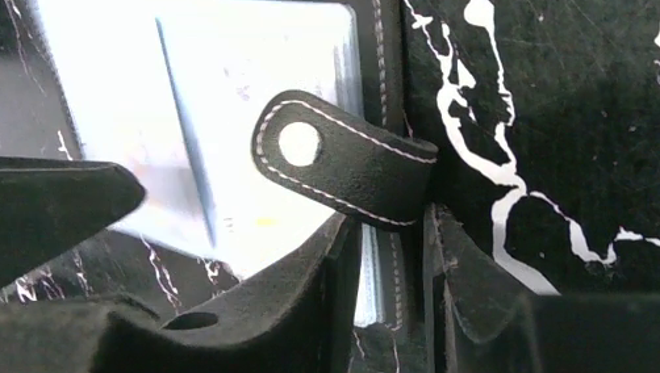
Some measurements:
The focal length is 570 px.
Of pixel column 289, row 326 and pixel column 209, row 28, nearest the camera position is pixel column 289, row 326.
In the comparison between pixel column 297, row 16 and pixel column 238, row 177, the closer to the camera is pixel column 297, row 16.
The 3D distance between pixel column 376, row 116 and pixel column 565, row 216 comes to 5.2 centimetres.
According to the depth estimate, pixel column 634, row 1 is 9.6 centimetres from the camera.
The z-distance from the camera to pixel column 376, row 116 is 14.2 centimetres.
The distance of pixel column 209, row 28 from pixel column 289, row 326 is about 10.3 centimetres.
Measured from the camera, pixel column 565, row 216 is 12.6 centimetres away.
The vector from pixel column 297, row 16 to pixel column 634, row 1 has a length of 7.8 centimetres.
